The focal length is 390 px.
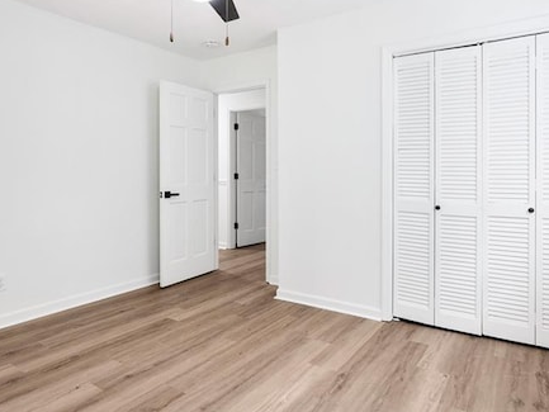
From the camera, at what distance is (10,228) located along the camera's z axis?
2.99m

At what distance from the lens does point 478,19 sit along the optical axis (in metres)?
2.60

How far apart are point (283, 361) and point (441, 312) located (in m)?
1.27

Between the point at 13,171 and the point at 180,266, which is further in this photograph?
the point at 180,266

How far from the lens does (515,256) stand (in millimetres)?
2616

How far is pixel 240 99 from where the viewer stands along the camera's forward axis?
5982 mm

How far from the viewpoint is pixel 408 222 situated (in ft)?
9.88

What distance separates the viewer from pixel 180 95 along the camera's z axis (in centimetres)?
408

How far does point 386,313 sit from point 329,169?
1246 millimetres

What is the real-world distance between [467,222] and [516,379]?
1.02 metres

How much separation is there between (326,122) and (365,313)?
1.62 meters

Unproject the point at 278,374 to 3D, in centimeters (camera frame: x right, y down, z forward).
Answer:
(2, 97, 230)

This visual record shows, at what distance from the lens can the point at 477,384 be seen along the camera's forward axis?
2180mm

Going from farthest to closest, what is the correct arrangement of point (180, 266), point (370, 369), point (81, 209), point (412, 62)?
point (180, 266) > point (81, 209) > point (412, 62) > point (370, 369)

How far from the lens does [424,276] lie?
9.72ft

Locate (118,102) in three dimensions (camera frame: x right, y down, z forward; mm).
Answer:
(-1522, -1019, 3718)

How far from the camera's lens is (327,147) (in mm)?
3309

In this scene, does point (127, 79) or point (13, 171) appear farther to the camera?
point (127, 79)

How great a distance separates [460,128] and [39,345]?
3.29m

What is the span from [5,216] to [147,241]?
54.7 inches

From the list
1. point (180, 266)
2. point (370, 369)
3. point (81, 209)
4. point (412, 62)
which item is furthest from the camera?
point (180, 266)

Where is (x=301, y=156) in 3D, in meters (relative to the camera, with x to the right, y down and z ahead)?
(0.24, -0.45, 3.46)
